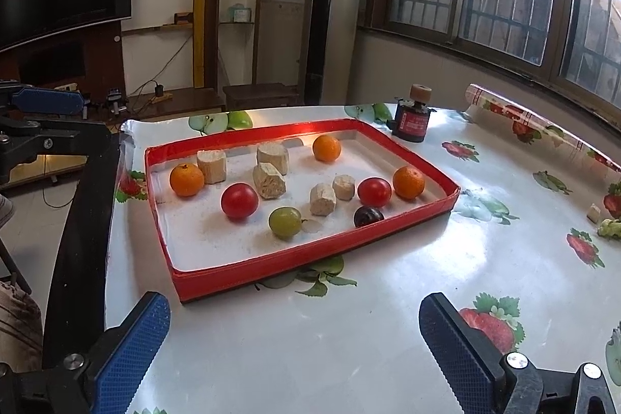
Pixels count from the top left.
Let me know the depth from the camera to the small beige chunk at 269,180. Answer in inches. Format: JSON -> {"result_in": 12}
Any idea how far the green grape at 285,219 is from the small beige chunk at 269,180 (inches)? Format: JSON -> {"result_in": 2}
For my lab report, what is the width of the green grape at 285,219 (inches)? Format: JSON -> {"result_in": 1}
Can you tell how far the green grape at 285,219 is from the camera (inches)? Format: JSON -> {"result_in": 10}
